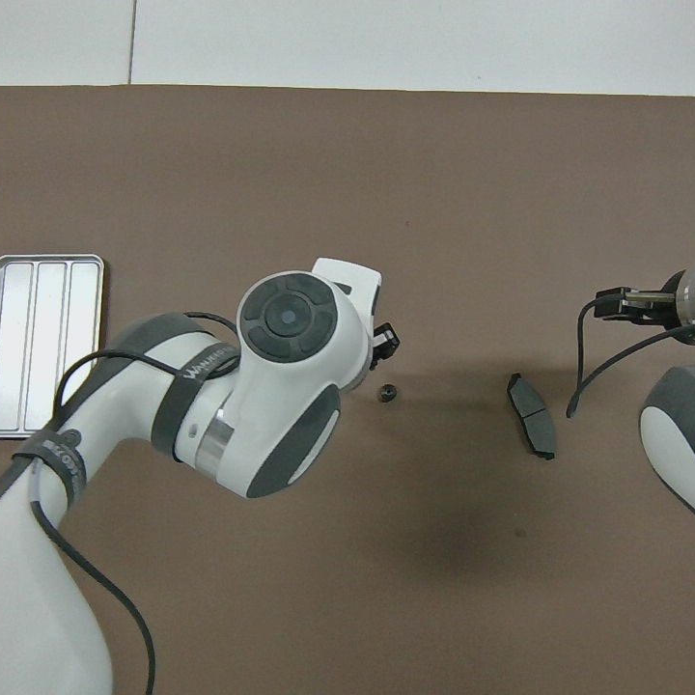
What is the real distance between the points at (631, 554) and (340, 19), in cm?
83.8
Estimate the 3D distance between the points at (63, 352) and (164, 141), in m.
0.319
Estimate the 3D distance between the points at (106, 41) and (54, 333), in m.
0.425
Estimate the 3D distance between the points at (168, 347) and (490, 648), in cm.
57.5
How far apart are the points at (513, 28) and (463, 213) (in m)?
0.290
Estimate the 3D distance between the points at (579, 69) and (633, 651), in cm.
78.7
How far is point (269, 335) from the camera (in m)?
0.466
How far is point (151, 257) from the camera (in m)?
0.892
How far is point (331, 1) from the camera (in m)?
0.960
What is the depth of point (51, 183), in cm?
90.3
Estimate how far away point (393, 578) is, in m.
0.843
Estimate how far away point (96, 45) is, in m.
0.939
